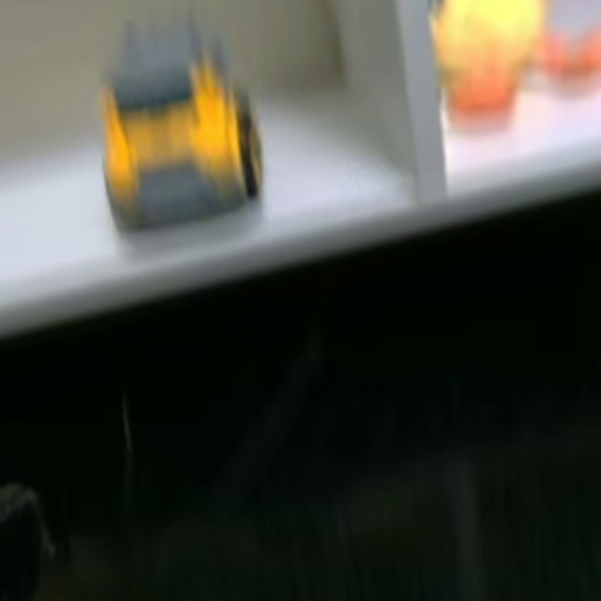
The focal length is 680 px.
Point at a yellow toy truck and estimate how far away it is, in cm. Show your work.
Location: (179, 123)
Edge pixels: (172, 33), (187, 219)
Apparent size = sqrt((187 - 172)**2 + (219 - 33)**2) = 187 px
Physical size ~ 7.8 cm
Distance = focal length * physical size / apparent size = 680 * 7.8 / 187 = 28.4 cm
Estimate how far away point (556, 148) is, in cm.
28.9
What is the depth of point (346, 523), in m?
0.272
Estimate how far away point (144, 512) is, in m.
0.294
